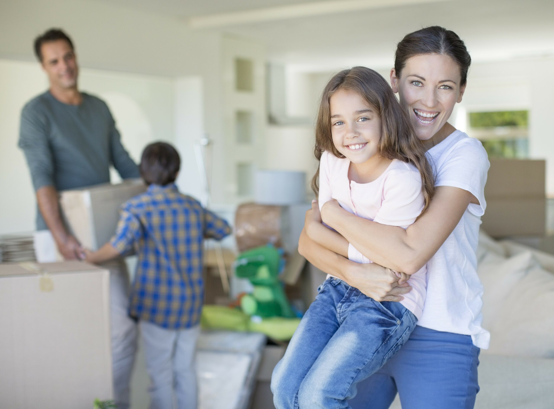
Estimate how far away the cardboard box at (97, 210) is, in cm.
215.0
